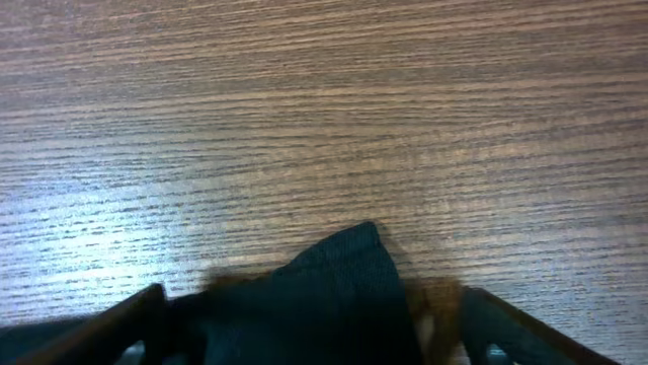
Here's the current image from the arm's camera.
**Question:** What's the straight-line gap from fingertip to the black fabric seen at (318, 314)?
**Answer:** About 0.8cm straight-line.

